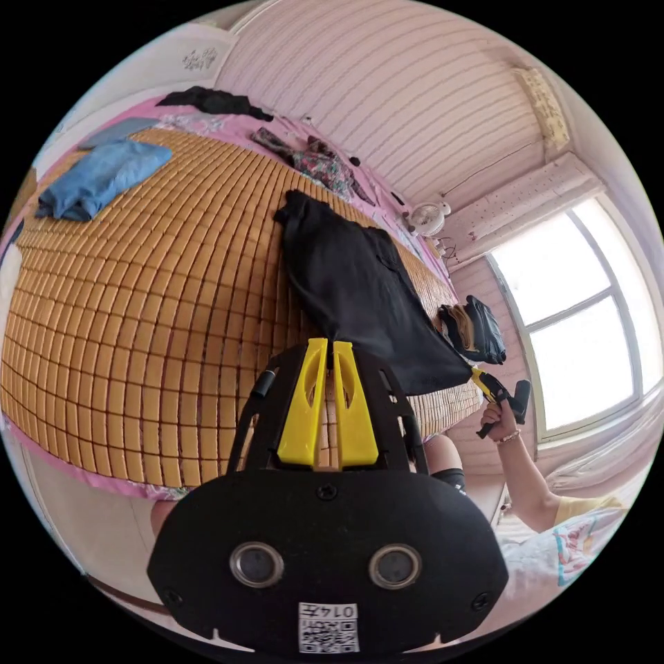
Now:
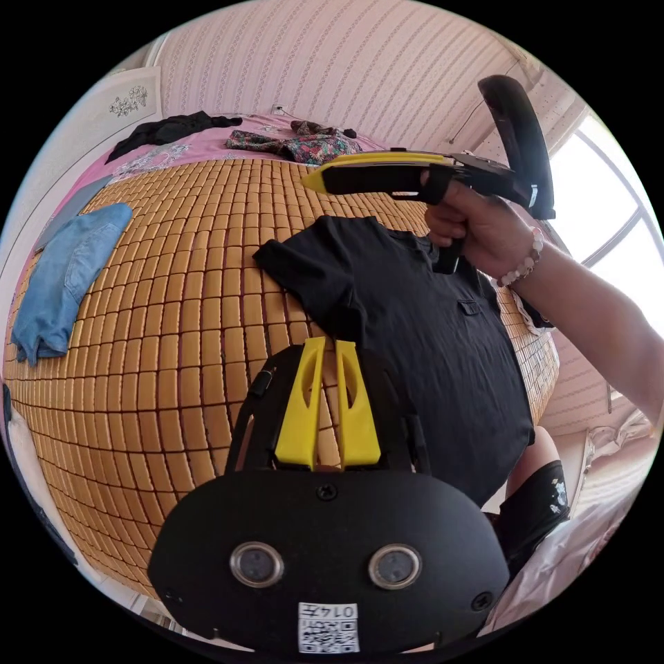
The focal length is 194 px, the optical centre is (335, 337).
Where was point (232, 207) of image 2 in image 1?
[236, 181]
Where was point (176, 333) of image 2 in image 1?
[175, 234]
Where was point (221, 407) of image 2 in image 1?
[183, 276]
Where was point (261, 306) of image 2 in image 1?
[230, 239]
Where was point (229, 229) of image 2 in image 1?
[229, 194]
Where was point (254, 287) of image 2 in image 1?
[230, 229]
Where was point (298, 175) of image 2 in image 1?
[291, 177]
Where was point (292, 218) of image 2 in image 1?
[272, 202]
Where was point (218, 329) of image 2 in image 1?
[200, 241]
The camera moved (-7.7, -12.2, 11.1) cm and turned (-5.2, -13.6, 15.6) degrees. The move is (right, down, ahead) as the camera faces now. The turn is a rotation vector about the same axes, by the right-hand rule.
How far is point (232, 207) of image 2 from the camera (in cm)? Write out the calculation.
In image 1: (236, 181)
Lens distortion: too large to triangulate
Estimated depth ≈ 26.1 cm
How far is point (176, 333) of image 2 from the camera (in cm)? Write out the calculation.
In image 1: (175, 234)
Lens distortion: too large to triangulate
Estimated depth ≈ 17.0 cm
